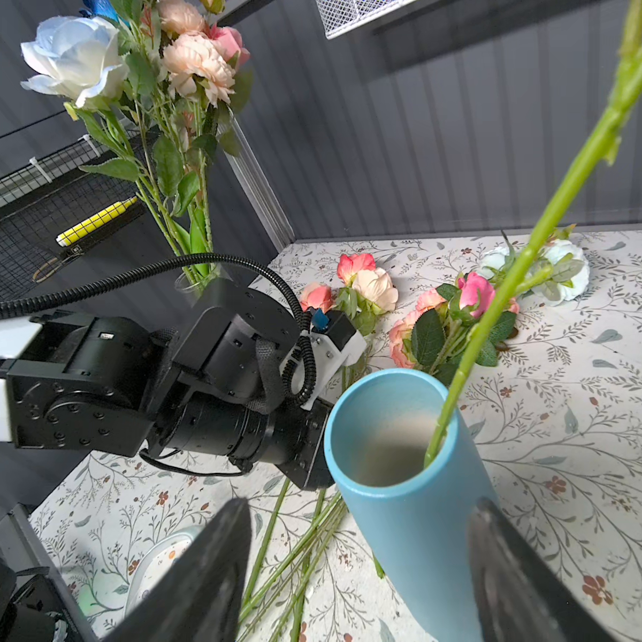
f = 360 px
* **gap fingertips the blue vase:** 0.071 m.
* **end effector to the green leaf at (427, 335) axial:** 0.309 m.
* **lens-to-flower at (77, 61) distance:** 0.286 m.
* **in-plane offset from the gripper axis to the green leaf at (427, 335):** 0.084 m right / 0.128 m down.
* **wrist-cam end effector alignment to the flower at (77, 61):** 0.221 m left / 0.127 m up.
